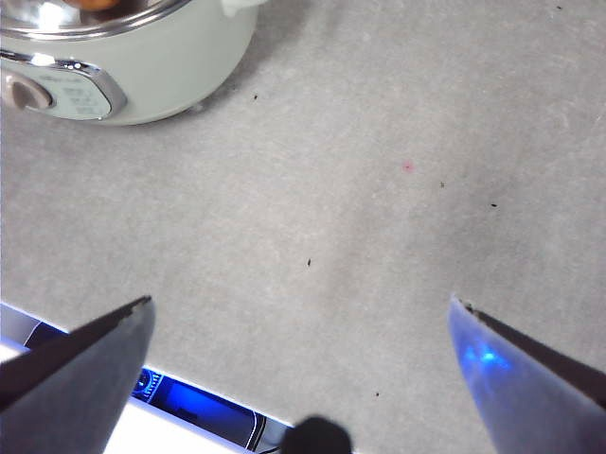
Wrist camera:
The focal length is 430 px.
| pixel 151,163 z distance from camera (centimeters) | 38.6 |
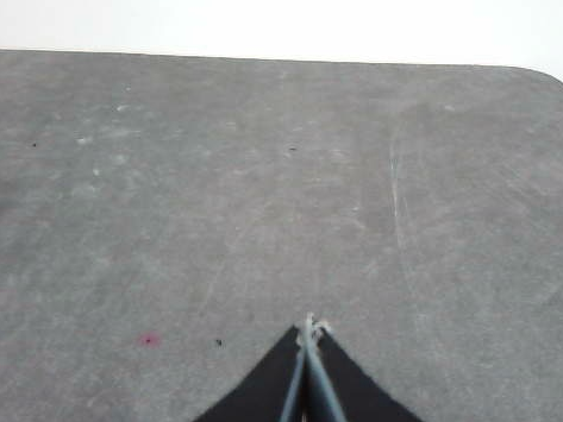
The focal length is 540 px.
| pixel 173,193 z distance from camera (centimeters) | 42.7 |
